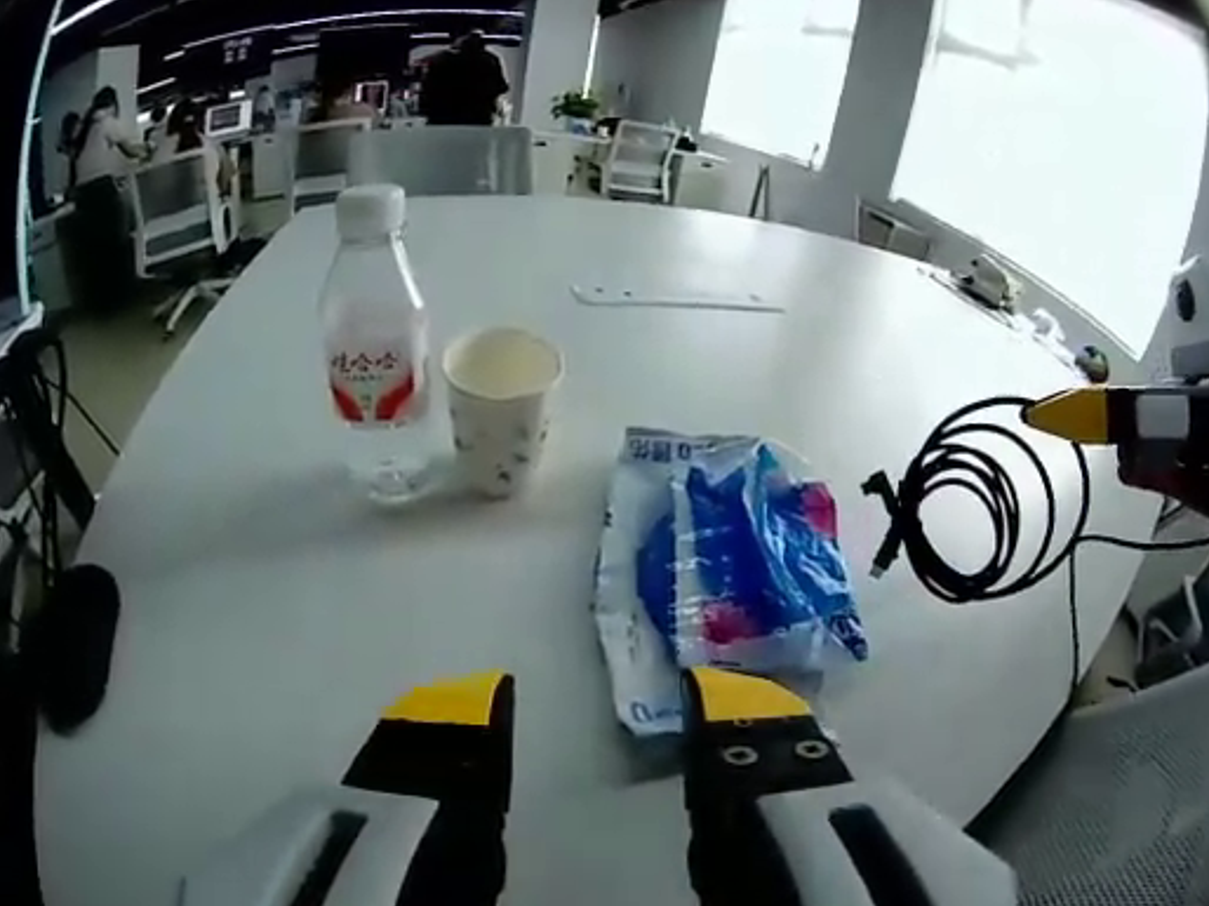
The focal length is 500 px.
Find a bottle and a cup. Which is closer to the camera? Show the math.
Bottle: pixel (372, 297), depth ≈ 20.1 cm
Cup: pixel (502, 372), depth ≈ 29.4 cm
Compare the depths: 20.1 < 29.4
Closer: bottle
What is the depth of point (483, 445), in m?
0.263
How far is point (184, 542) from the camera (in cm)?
22.1
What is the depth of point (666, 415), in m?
0.388
